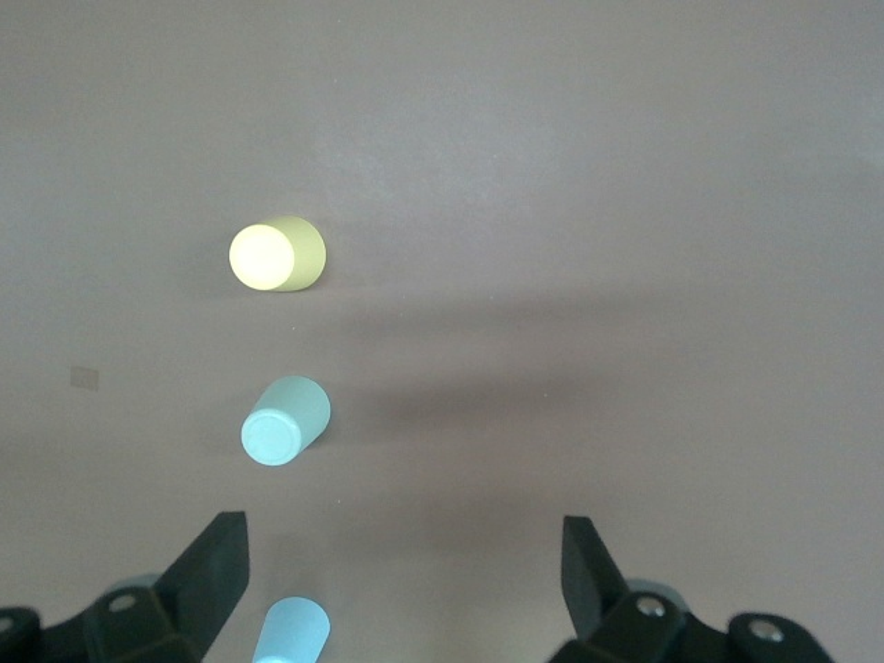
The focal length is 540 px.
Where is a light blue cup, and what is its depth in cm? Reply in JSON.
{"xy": [292, 631], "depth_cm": 56.0}
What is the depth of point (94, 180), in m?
0.529
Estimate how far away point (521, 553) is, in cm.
60.0
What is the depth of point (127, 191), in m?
0.530
